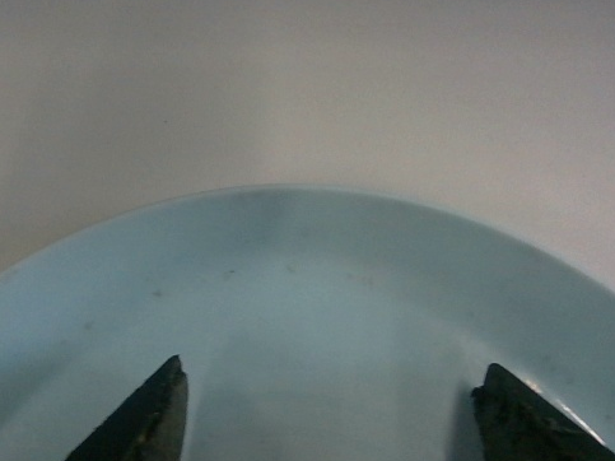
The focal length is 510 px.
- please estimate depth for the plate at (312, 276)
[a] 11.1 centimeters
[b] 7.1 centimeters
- a
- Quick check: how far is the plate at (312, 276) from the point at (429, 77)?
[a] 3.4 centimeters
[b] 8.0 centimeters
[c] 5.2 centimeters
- b
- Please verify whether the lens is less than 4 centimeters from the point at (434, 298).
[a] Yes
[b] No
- b
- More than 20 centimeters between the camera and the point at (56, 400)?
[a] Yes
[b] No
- b
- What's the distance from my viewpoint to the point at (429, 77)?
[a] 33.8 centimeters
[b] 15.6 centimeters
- b
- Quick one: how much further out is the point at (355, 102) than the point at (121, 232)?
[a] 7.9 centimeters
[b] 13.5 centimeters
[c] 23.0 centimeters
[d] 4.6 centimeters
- d
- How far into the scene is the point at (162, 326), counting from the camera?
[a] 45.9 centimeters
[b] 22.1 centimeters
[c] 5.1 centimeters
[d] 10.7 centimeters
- d
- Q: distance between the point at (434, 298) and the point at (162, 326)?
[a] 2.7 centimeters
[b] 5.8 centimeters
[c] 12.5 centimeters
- b
